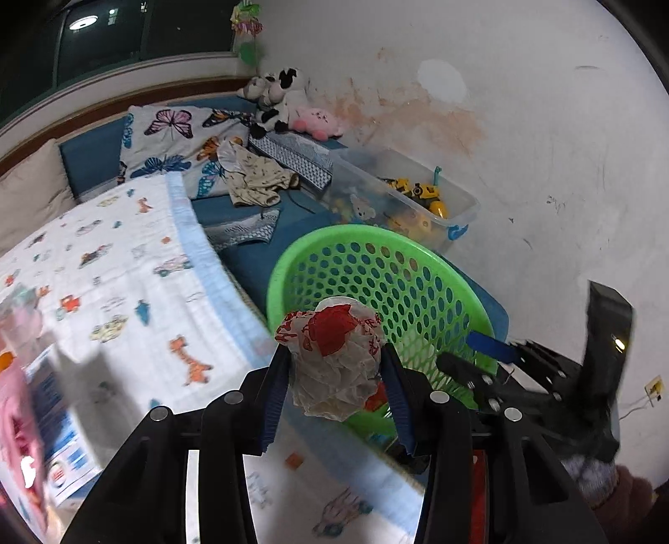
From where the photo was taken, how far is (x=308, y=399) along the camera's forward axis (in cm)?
11.2

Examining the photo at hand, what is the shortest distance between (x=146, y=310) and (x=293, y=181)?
879 millimetres

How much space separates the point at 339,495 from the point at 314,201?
3.131 ft

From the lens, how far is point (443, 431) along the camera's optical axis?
0.187 feet

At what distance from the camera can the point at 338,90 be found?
0.898 metres

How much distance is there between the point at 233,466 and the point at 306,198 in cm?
100.2

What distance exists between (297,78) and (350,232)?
3.389ft

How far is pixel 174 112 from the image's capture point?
726 millimetres

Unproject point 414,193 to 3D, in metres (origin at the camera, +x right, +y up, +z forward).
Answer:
(0.256, 0.288, 0.752)

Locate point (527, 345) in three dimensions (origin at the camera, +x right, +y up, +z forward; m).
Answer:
(0.192, -0.060, 0.197)

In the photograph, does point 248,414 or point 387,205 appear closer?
point 248,414

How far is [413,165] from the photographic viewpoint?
0.829 metres

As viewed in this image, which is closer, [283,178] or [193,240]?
[193,240]

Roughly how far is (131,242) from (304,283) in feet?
0.800

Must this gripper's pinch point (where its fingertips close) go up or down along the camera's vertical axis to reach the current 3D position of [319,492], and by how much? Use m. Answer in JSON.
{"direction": "down", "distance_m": 0.113}

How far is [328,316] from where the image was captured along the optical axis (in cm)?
11.6

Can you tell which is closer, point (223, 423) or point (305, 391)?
point (223, 423)

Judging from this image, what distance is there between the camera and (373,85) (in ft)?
2.571

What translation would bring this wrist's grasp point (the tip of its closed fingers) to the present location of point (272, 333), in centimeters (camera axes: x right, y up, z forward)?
(-5.0, -0.5, 7.5)

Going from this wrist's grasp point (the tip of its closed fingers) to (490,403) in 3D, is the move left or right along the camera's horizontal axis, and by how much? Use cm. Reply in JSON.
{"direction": "right", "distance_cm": 9.7}

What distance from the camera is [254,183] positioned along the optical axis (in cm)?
89.5

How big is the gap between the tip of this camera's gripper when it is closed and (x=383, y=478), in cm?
11.9

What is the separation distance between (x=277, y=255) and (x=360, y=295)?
37.5 cm

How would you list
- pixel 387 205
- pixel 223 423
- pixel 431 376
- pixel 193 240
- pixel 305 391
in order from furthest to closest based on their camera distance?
pixel 387 205, pixel 431 376, pixel 193 240, pixel 305 391, pixel 223 423

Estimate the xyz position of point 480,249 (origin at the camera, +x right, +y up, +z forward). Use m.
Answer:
(0.510, 0.123, 0.788)

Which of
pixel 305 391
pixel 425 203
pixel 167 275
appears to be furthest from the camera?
pixel 425 203

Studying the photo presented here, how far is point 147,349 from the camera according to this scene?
18.0cm
